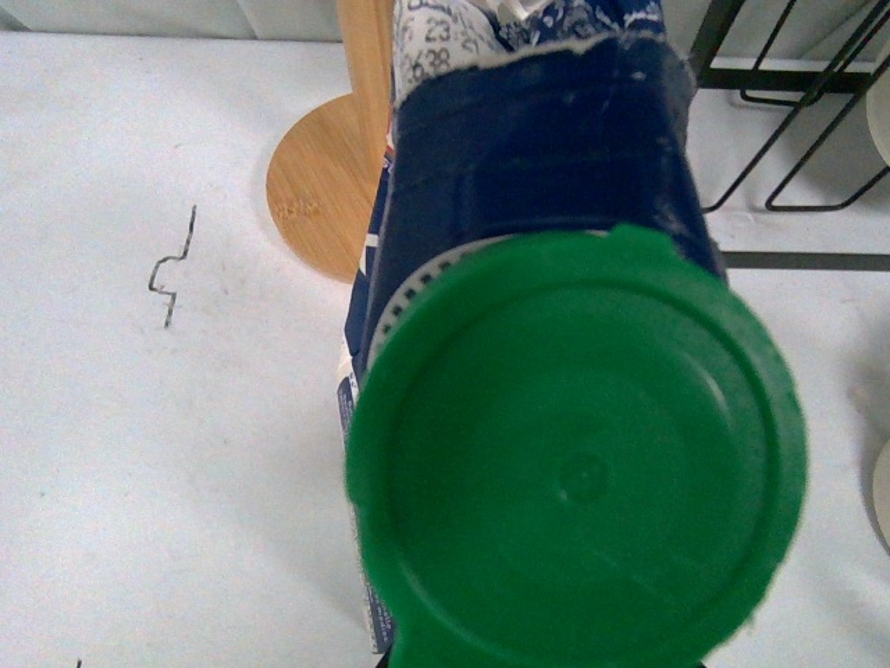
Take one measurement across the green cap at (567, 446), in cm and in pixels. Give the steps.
Real size ≈ 4.7 cm
Edges: (348, 446), (804, 446)
Size in the image = 804 − 348 = 456 px
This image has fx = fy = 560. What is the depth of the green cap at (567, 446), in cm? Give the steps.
Depth = focal length × real size ÷ size in the image = 560 × 4.7 ÷ 456 = 5.8 cm
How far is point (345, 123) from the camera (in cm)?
29.9
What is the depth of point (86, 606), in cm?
21.1
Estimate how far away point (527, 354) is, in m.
0.06
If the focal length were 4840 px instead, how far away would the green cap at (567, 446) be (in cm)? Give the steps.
Depth = focal length × real size ÷ size in the image = 4840 × 4.7 ÷ 456 = 49.9 cm
